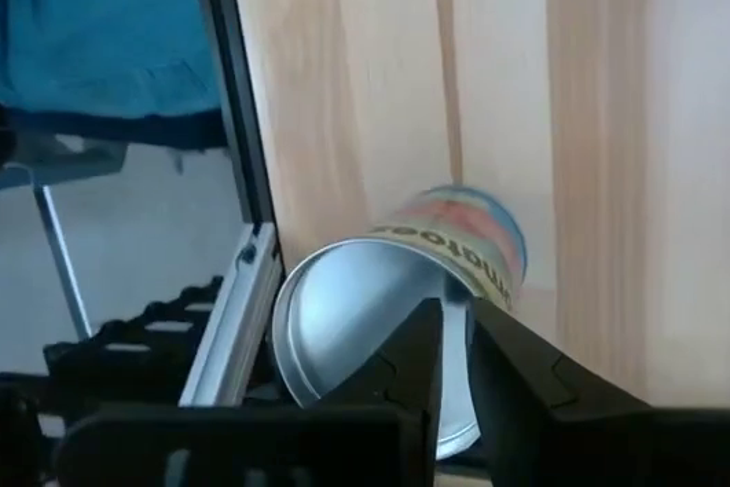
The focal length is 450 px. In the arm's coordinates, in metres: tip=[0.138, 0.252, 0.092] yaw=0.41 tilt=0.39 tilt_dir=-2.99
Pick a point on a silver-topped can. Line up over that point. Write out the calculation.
Silver-topped can: at (351, 311)
Going straight down, the gripper lands at: (514, 242)
Gap right in the picture ≈ -0.038 m
Gap up in the picture ≈ -0.010 m
Picture right, in the arm's axes = (cos(yaw), sin(yaw)) = (cos(0.41), sin(0.41)) = (0.917, 0.399)
Picture up, in the arm's axes = (-sin(yaw), cos(yaw)) = (-0.399, 0.917)
Move = gap right * picture right + gap up * picture up = -0.038 * (0.917, 0.399) + (-0.010) * (-0.399, 0.917) = (-0.031, -0.024) m
New position = tip + move = (0.138, 0.252) + (-0.031, -0.024) = (0.107, 0.228) m
Length of the move = sqrt((-0.031)^2 + (-0.024)^2) = 0.039 m
Already lined up (within 0.02 m)? 0.039 >= 0.02, so no
